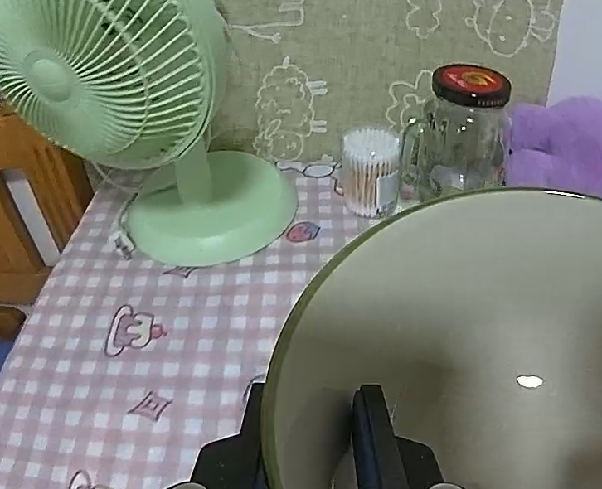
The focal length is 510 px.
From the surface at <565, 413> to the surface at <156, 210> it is 43.0 cm.
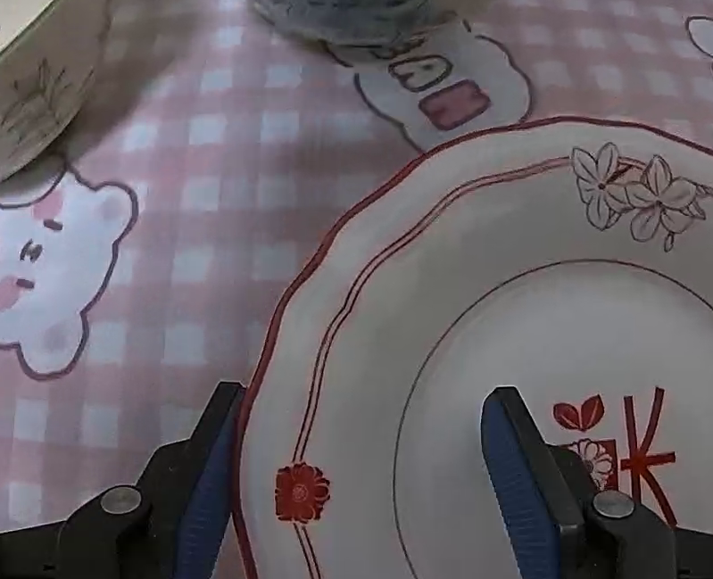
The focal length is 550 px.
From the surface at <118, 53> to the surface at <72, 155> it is 5.0 cm.
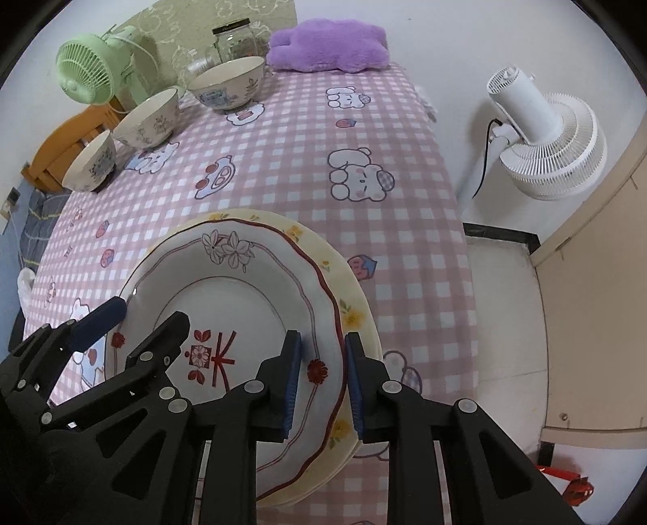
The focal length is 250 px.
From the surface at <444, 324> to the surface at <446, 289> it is 2.8 cm.
